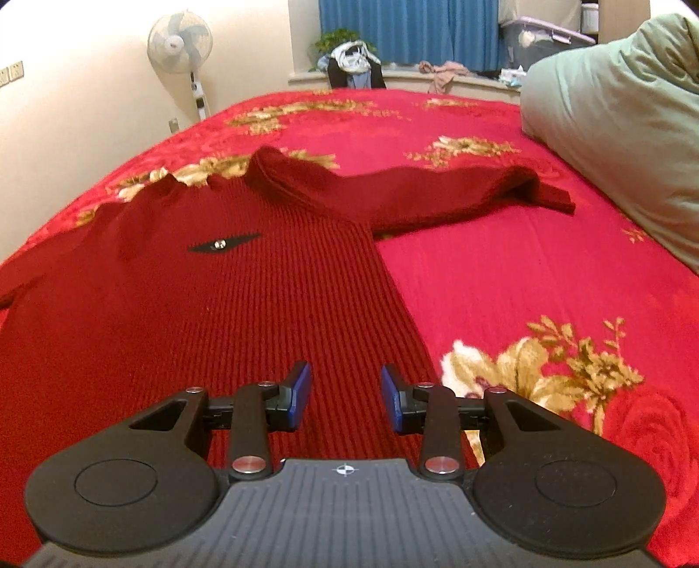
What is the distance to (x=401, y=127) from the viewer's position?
0.726 metres

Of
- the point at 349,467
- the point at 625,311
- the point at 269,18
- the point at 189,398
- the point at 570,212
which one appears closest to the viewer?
the point at 349,467

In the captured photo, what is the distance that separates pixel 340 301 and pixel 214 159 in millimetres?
532

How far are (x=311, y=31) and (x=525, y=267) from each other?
7.817 feet

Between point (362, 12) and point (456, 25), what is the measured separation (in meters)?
0.691

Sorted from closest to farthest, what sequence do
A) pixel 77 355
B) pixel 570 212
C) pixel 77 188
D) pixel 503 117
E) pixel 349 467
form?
pixel 349 467, pixel 77 355, pixel 570 212, pixel 503 117, pixel 77 188

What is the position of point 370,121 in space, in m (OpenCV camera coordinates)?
(0.063, -0.451, 0.776)

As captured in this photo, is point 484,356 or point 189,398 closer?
point 189,398

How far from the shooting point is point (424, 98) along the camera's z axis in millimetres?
1091

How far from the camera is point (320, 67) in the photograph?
1644 millimetres

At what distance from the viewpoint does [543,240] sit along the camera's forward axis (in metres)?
0.352

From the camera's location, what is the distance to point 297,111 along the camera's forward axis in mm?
930

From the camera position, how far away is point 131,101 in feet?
4.475

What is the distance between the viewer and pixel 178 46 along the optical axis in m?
1.299

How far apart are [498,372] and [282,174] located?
0.320m

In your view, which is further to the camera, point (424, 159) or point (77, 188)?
point (77, 188)

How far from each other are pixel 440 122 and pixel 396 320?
76.2 centimetres

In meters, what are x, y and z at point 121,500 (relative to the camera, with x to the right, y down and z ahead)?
(-0.040, 0.037, 0.039)

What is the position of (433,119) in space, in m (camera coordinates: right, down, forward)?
(0.244, -0.485, 0.806)

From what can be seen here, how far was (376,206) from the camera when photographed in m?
0.361

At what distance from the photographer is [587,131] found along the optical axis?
0.457m

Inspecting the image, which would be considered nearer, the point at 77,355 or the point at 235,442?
the point at 235,442

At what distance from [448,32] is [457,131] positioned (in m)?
1.817
